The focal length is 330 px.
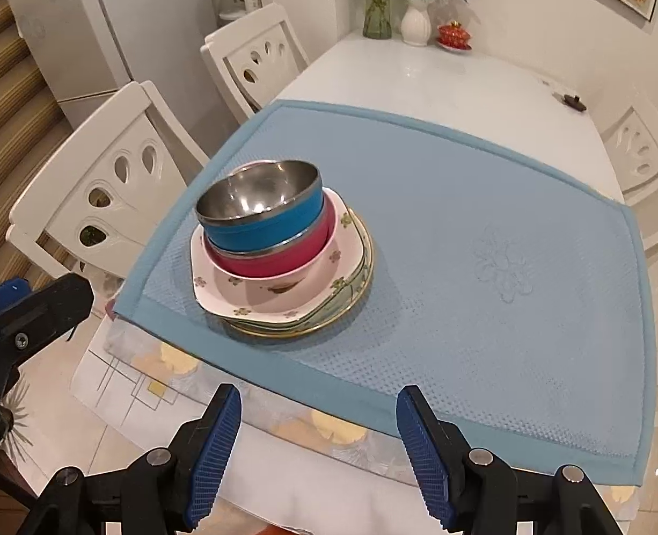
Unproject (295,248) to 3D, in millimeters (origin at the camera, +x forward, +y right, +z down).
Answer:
(273, -28, -16)

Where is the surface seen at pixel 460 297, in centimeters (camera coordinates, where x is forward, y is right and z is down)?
(32.0, 13.6, 2.9)

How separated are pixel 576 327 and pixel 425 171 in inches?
11.00

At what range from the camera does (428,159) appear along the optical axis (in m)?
0.443

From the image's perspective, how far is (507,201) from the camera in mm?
396

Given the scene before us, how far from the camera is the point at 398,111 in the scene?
1.756ft

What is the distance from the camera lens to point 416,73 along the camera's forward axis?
2.123 feet

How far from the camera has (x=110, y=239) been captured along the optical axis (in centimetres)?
43.6

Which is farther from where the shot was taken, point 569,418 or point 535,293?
point 535,293

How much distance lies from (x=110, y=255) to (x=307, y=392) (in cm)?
38.6

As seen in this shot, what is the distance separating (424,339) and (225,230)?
20.2 cm

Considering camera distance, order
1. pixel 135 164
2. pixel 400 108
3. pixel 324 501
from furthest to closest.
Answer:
pixel 400 108 > pixel 135 164 > pixel 324 501

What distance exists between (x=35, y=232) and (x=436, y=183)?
55.2 centimetres

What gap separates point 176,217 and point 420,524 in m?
0.445

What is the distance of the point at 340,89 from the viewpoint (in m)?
0.592

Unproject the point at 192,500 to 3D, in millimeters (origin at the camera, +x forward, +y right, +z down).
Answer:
(58, -32, 53)

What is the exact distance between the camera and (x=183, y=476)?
0.063m

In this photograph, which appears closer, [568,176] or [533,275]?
[533,275]

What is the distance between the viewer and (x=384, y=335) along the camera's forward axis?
0.302 meters

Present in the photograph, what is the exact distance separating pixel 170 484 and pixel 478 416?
0.274 m

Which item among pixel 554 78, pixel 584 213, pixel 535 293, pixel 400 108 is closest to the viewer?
pixel 535 293

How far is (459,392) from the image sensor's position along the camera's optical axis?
26.9cm

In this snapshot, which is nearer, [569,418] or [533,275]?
[569,418]
